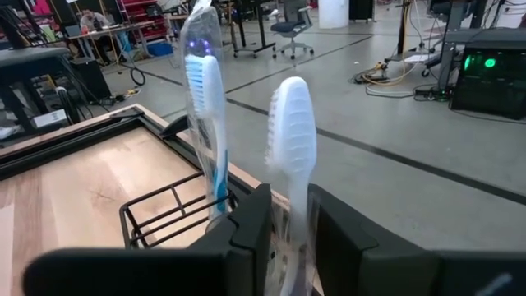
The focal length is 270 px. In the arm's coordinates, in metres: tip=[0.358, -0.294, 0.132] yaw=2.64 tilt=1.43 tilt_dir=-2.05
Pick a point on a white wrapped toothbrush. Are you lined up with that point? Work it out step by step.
White wrapped toothbrush: pixel (290, 123)
Where the gripper would land if lowered vertically: (289, 194)
Gap right in the image ≈ 0.003 m
Gap up in the image ≈ -0.010 m, ignoring height (the point only appears above the landing spot because of the viewpoint)
Image right, in the arm's axes = (cos(yaw), sin(yaw)) = (cos(2.64), sin(2.64)) = (-0.877, 0.481)
Image up, in the arm's axes = (-sin(yaw), cos(yaw)) = (-0.481, -0.877)
Move = gap right × image right + gap up × image up = 0.003 × (-0.877, 0.481) + (-0.010) × (-0.481, -0.877) = (0.002, 0.010) m
New position = tip + move = (0.358, -0.294) + (0.002, 0.010) = (0.360, -0.284) m
Distance to move = √(0.002² + 0.010²) = 0.010 m
Lined up (within 0.02 m)? 0.010 < 0.02, so yes
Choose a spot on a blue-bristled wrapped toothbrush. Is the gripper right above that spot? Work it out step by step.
Blue-bristled wrapped toothbrush: pixel (206, 115)
Where the gripper would land if lowered vertically: (289, 194)
Gap right in the image ≈ -0.038 m
Gap up in the image ≈ 0.047 m
Image right, in the arm's axes = (cos(yaw), sin(yaw)) = (cos(2.64), sin(2.64)) = (-0.877, 0.481)
Image up, in the arm's axes = (-sin(yaw), cos(yaw)) = (-0.481, -0.877)
Move = gap right × image right + gap up × image up = -0.038 × (-0.877, 0.481) + 0.047 × (-0.481, -0.877) = (0.011, -0.059) m
New position = tip + move = (0.358, -0.294) + (0.011, -0.059) = (0.369, -0.353) m
Distance to move = √(0.011² + (-0.059)²) = 0.060 m
Lined up (within 0.02 m)? 0.060 ≥ 0.02, so no
